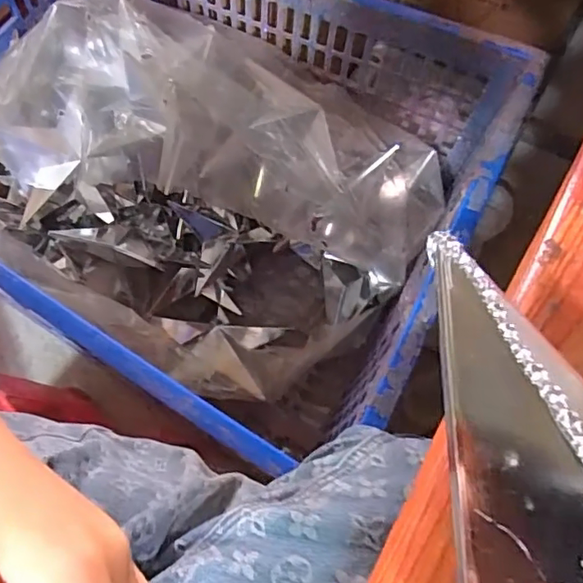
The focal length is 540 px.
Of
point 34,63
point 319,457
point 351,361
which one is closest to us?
point 319,457

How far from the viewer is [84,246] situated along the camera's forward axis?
2.524 feet

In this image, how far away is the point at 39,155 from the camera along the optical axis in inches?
28.88

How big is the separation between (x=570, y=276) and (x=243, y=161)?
1.804ft

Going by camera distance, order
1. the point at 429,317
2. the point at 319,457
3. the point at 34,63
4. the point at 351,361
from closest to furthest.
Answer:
the point at 319,457 < the point at 429,317 < the point at 34,63 < the point at 351,361

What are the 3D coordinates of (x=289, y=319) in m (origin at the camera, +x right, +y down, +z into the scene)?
(-0.013, 0.041, 0.995)

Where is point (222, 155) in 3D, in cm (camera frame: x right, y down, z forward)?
(-10.3, -20.1, 75.4)

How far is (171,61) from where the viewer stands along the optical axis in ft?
2.29

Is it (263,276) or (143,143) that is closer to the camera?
(143,143)

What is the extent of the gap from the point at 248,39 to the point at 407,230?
415mm

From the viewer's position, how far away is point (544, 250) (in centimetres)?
26.4

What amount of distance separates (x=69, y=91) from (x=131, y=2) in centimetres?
17.0

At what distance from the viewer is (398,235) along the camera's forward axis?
0.83 m

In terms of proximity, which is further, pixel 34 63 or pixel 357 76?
pixel 357 76

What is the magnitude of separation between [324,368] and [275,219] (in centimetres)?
32.1

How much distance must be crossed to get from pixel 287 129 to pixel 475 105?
290mm

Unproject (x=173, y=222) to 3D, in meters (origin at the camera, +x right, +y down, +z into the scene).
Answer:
(-0.227, -0.134, 0.980)

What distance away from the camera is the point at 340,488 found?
0.35 metres

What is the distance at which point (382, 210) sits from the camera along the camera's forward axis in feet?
2.81

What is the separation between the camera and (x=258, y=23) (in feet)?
2.76

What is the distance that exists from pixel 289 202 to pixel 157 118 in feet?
0.76

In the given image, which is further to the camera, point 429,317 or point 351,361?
point 351,361

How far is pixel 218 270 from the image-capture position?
3.217ft
